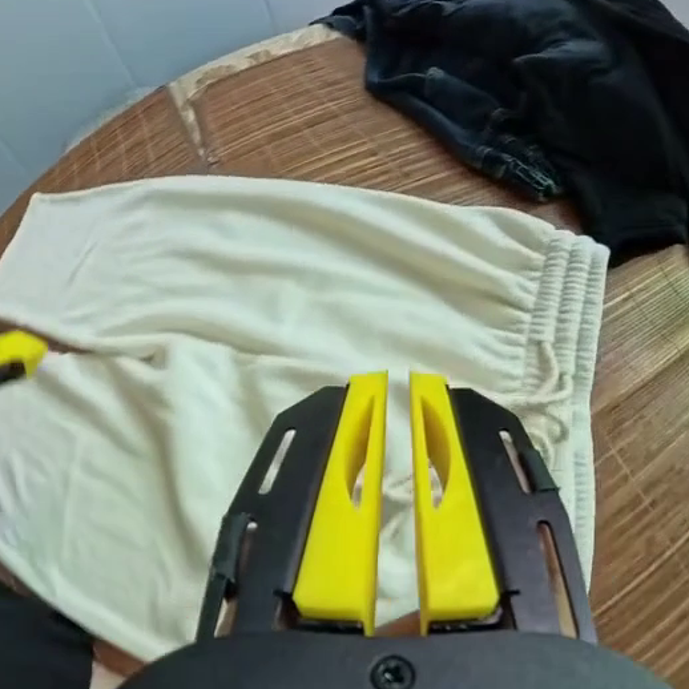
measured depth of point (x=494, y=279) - 260 millimeters.
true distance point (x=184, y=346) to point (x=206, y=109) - 458 millimeters.
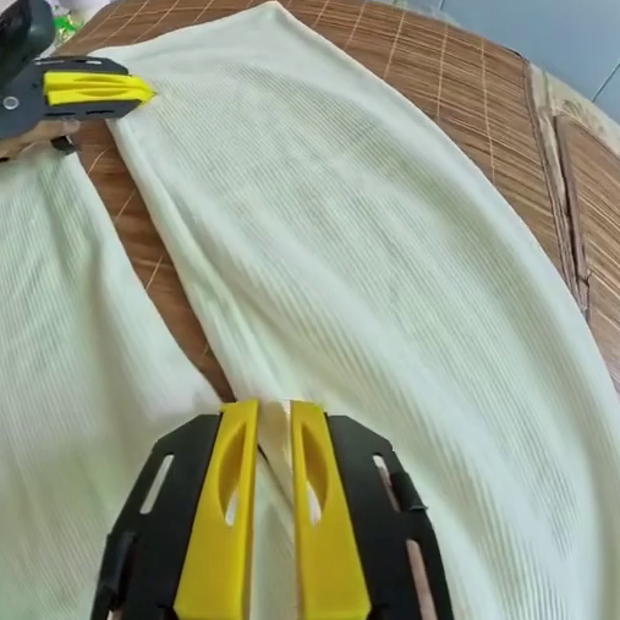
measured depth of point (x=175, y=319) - 169 millimeters.
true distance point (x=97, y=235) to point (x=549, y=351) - 283 millimeters.
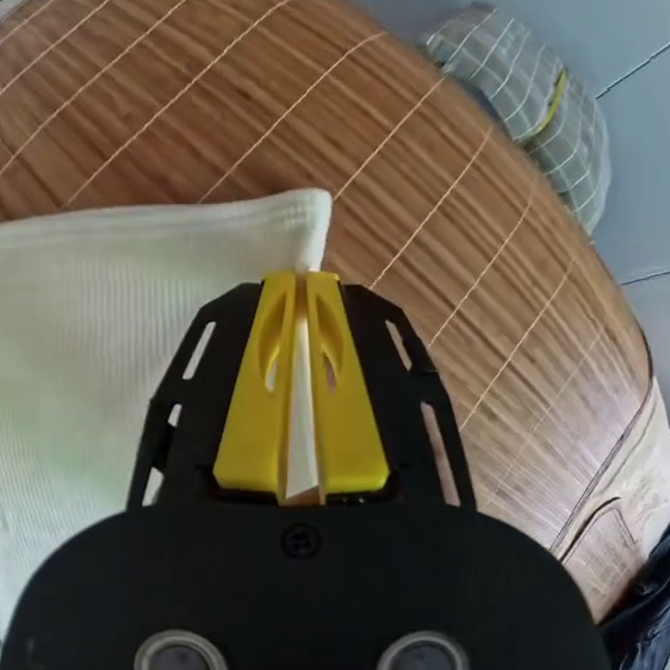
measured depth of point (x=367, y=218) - 164 millimeters.
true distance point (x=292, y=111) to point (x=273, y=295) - 116 millimeters.
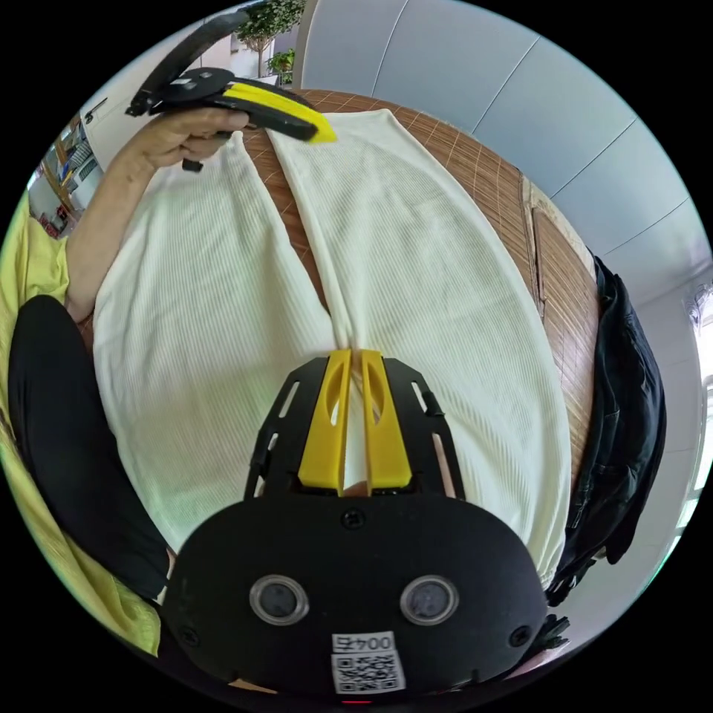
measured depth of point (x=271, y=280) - 141 millimeters.
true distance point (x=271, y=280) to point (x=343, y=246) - 64 millimeters.
